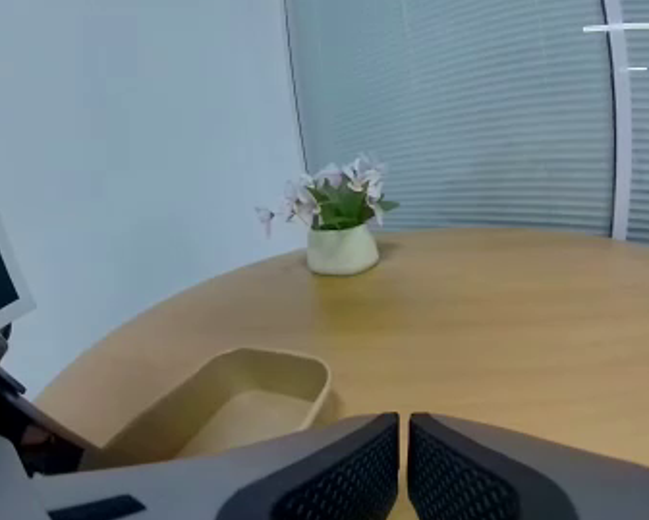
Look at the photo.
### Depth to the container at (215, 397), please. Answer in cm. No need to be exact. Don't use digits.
Twenty-three centimetres

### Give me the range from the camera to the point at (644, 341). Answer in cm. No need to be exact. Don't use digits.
Sixteen centimetres

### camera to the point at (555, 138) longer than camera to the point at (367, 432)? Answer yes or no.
Yes

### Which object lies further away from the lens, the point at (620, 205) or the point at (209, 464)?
The point at (620, 205)

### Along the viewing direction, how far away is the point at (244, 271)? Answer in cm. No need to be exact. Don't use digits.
Sixty-three centimetres

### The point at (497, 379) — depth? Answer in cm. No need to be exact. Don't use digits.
Nineteen centimetres

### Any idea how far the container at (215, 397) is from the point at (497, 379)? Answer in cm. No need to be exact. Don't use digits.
Twenty-two centimetres

